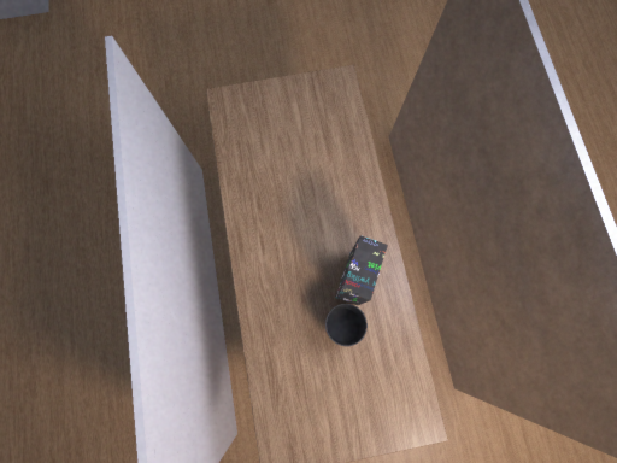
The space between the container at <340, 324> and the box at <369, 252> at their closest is 1.2 cm.
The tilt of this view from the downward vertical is 14 degrees.
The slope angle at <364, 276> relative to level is 0 degrees.
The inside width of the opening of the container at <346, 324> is 11.3 cm.
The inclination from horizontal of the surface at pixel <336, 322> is 0 degrees.
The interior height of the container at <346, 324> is 9.9 cm.
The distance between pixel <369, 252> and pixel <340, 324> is 31.1 cm.
